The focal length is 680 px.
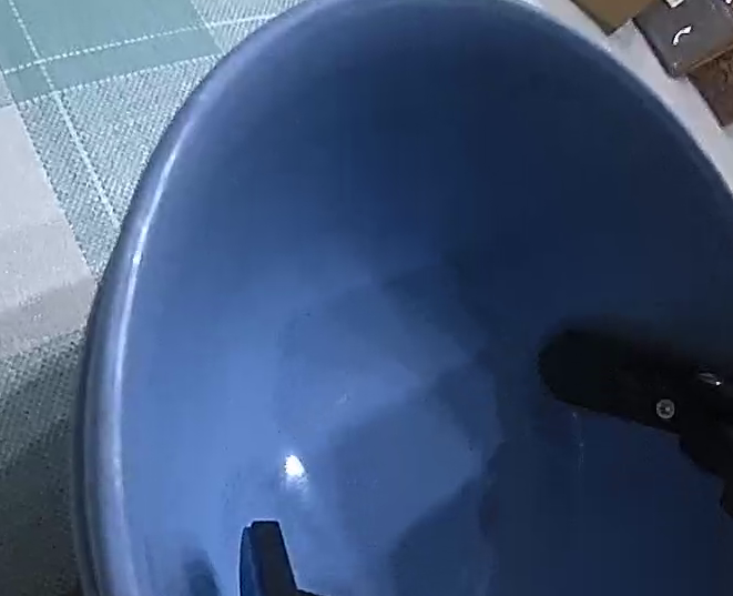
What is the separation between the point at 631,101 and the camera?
145 mm

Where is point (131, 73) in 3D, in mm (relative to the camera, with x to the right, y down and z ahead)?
(-70, -72, 197)

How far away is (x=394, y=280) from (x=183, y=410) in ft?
0.224

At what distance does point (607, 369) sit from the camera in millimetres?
169

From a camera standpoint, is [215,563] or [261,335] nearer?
[215,563]

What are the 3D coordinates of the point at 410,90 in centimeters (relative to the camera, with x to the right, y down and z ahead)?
(1.1, -4.3, 13.8)

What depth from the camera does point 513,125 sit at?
153 millimetres

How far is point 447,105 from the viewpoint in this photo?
14.5cm

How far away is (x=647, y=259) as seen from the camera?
167 millimetres

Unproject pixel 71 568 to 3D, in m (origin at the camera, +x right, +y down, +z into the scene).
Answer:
(-0.069, 0.066, 0.143)

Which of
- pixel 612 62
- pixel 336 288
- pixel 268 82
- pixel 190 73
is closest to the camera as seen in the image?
pixel 268 82

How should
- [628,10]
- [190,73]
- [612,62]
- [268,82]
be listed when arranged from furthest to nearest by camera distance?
[628,10], [190,73], [612,62], [268,82]

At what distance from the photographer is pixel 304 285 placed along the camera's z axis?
154mm

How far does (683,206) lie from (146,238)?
0.433 ft

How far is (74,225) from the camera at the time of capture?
17.2cm

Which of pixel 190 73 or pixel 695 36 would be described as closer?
pixel 190 73

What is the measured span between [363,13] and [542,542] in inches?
5.46

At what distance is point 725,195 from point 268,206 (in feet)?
0.360

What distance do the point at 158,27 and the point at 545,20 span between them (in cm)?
13.4

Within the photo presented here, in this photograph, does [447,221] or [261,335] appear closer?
[261,335]

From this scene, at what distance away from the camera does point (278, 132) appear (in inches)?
4.70

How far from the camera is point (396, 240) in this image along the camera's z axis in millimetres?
167

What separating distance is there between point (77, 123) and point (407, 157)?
0.099 metres
